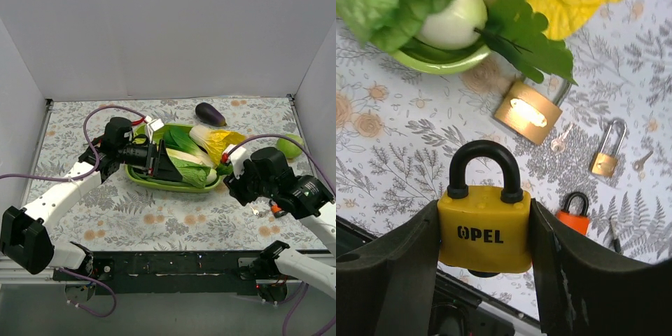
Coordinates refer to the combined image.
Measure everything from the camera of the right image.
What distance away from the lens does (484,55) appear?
0.237 metres

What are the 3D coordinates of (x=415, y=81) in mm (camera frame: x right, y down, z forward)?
(-100, -98, 305)

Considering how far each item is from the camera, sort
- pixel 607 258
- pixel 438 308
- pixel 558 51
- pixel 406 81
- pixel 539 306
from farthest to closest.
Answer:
pixel 438 308
pixel 406 81
pixel 558 51
pixel 539 306
pixel 607 258

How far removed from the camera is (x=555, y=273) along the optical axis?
0.089 meters

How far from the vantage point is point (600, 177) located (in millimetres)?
367

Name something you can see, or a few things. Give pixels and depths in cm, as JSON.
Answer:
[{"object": "small brass padlock", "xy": [606, 158], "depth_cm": 35.2}, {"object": "yellow OPEL padlock", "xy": [485, 227], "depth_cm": 12.4}, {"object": "big brass padlock", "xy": [529, 113], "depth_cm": 31.9}, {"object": "orange padlock", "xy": [572, 213], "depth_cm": 37.0}]

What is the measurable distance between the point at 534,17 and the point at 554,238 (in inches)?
5.61

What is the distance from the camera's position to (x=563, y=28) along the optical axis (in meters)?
0.233

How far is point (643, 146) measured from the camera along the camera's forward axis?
1.210 ft

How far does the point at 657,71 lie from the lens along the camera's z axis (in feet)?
1.155

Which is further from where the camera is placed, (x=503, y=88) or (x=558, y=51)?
(x=503, y=88)

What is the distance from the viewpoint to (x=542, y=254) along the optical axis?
0.110 m

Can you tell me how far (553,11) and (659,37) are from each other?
0.187m

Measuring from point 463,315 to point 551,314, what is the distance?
12.09 inches

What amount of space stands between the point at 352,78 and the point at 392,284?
0.967ft

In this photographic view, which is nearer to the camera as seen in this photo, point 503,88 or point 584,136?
point 503,88

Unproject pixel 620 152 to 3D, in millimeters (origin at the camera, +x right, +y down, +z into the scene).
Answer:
(151, -20, 365)

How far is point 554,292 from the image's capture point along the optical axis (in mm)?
90
